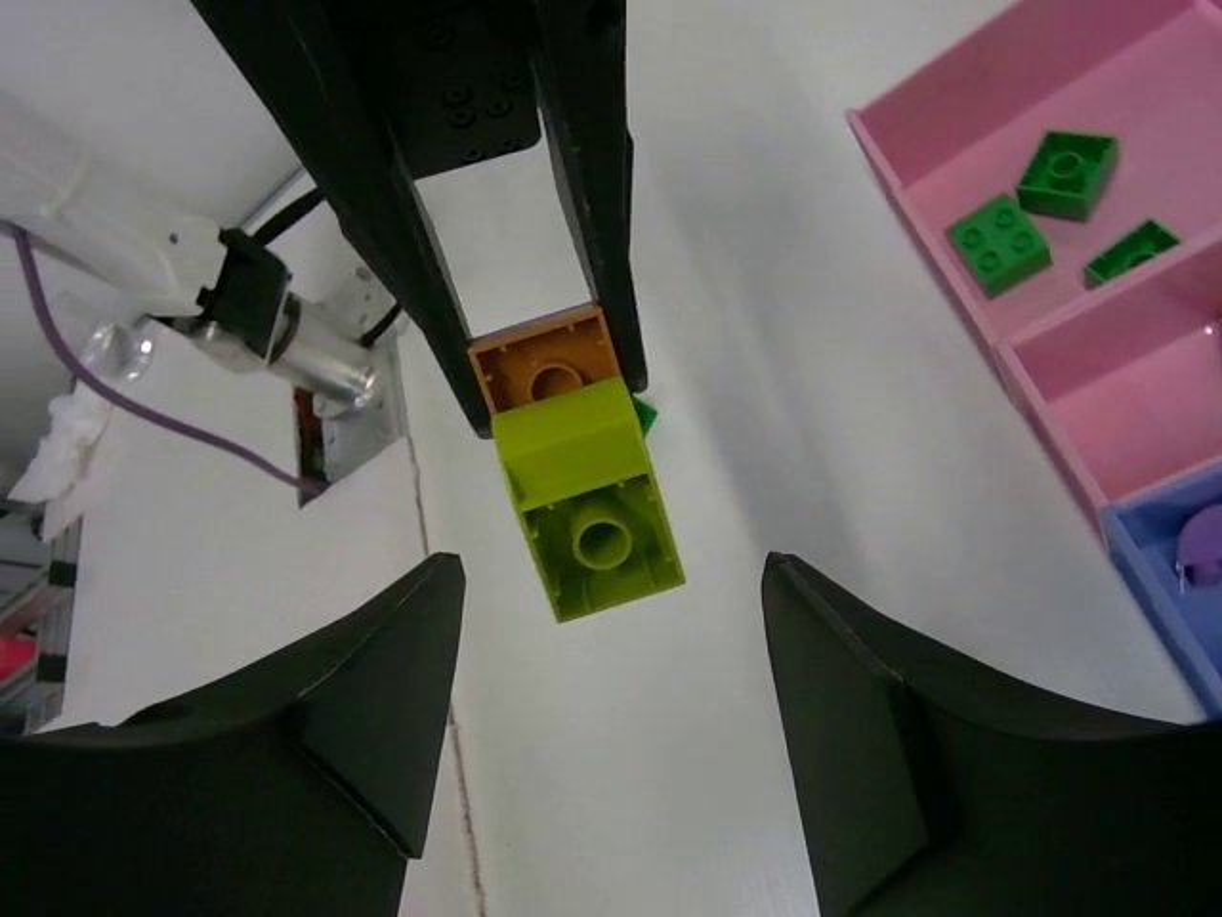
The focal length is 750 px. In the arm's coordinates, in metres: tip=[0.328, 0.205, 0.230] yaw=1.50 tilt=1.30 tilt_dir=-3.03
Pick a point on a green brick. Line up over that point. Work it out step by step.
Green brick: at (575, 457)
Where the gripper would land: (896, 688)
Gap right in the image: about -0.010 m
Gap up in the image: about 0.028 m
Image right, in the arm's axes = (cos(yaw), sin(yaw)) = (cos(1.50), sin(1.50)) = (0.071, 0.997)
Image up, in the arm's axes = (-sin(yaw), cos(yaw)) = (-0.997, 0.071)
Move = gap right * image right + gap up * image up = -0.010 * (0.071, 0.997) + 0.028 * (-0.997, 0.071) = (-0.029, -0.008) m
New position = tip + move = (0.328, 0.205) + (-0.029, -0.008) = (0.299, 0.197) m
Length of the move = sqrt((-0.029)^2 + (-0.008)^2) = 0.030 m
Lined up before moving (within 0.02 m)? 0.030 >= 0.02, so no
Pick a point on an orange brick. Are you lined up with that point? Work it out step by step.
Orange brick: at (554, 354)
Where the gripper would land: (896, 688)
Gap right in the image: about -0.016 m
Gap up in the image: about 0.056 m
Image right, in the arm's axes = (cos(yaw), sin(yaw)) = (cos(1.50), sin(1.50)) = (0.071, 0.997)
Image up, in the arm's axes = (-sin(yaw), cos(yaw)) = (-0.997, 0.071)
Move = gap right * image right + gap up * image up = -0.016 * (0.071, 0.997) + 0.056 * (-0.997, 0.071) = (-0.057, -0.012) m
New position = tip + move = (0.328, 0.205) + (-0.057, -0.012) = (0.271, 0.193) m
Length of the move = sqrt((-0.057)^2 + (-0.012)^2) = 0.058 m
Lined up (within 0.02 m)? 0.058 >= 0.02, so no
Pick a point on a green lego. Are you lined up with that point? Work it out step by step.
Green lego: at (999, 243)
Where the gripper would land: (896, 688)
Gap right in the image: about 0.082 m
Gap up in the image: about 0.196 m
Image right, in the arm's axes = (cos(yaw), sin(yaw)) = (cos(1.50), sin(1.50)) = (0.071, 0.997)
Image up, in the arm's axes = (-sin(yaw), cos(yaw)) = (-0.997, 0.071)
Move = gap right * image right + gap up * image up = 0.082 * (0.071, 0.997) + 0.196 * (-0.997, 0.071) = (-0.190, 0.096) m
New position = tip + move = (0.328, 0.205) + (-0.190, 0.096) = (0.138, 0.301) m
Length of the move = sqrt((-0.190)^2 + 0.096^2) = 0.213 m
Lined up (within 0.02 m)? 0.213 >= 0.02, so no
